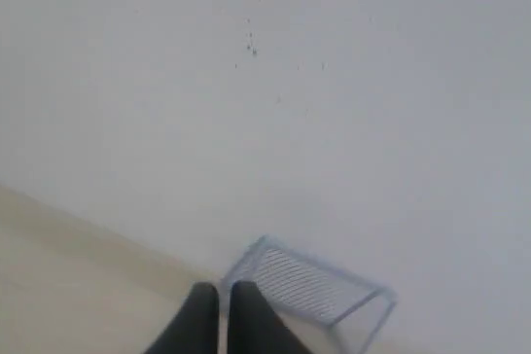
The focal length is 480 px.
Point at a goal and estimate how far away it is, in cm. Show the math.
Location: (316, 291)
Opposite edges: (232, 265), (378, 329)
Apparent size = √((378 − 232)² + (329 − 265)²) = 159 px
True size ≈ 22.9 cm
Depth = focal length × true size ÷ apparent size = 480 × 22.9 ÷ 159 = 69.1 cm
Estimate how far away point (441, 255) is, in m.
0.755
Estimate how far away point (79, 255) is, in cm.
60.1
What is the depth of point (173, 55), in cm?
61.1
